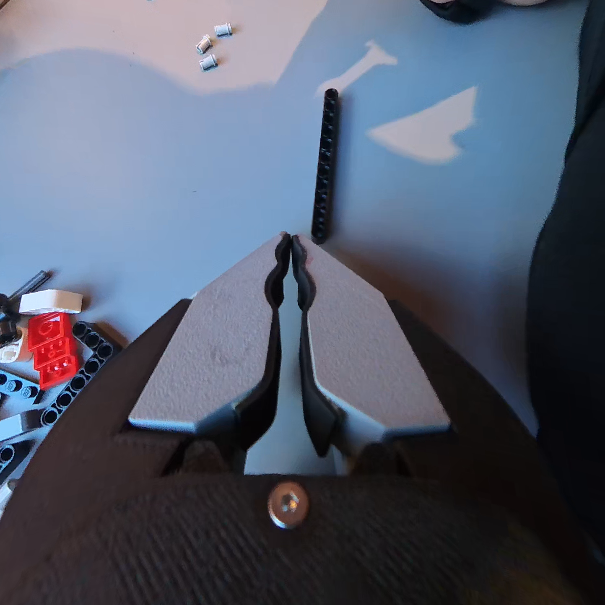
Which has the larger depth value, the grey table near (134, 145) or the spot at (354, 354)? The grey table near (134, 145), I'd say.
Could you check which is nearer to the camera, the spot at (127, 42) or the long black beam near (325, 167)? That's the long black beam near (325, 167).
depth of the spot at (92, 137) The camera is 0.175 m from the spot at (92, 137).
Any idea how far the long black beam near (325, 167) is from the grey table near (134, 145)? It's about 0.106 m.
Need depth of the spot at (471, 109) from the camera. The depth is 0.174 m.
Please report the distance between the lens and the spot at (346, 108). It's roughly 0.176 m from the lens.
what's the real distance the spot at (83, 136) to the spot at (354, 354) approx 0.195 m
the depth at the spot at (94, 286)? The depth is 0.159 m.
